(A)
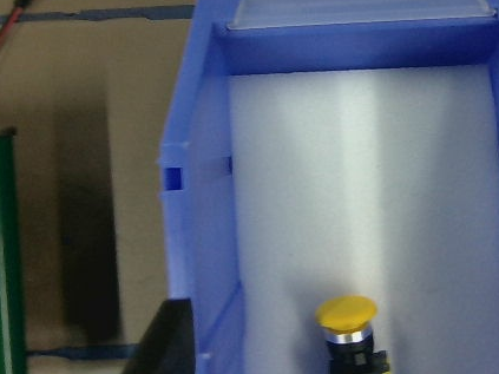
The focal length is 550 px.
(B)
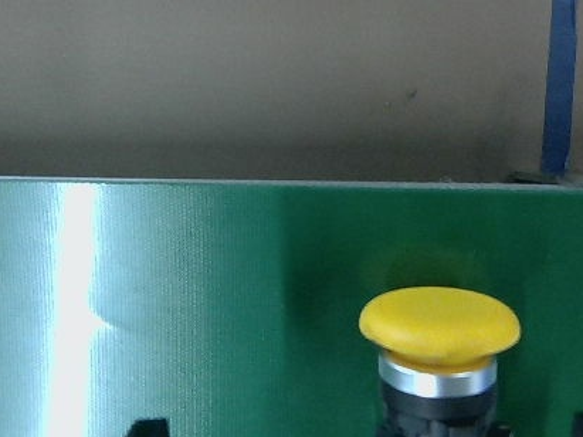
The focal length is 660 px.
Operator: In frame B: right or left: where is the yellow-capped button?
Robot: right
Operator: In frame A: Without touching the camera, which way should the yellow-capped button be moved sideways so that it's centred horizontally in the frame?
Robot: left
